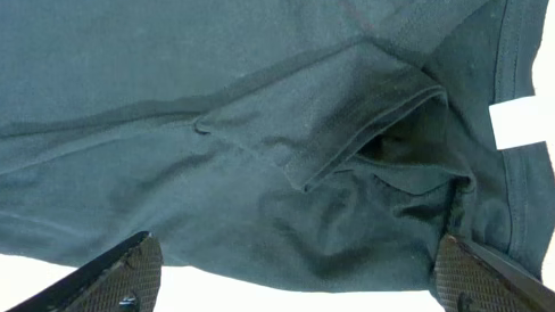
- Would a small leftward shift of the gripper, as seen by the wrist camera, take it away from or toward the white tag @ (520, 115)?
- away from
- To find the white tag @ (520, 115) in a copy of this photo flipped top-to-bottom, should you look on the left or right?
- right
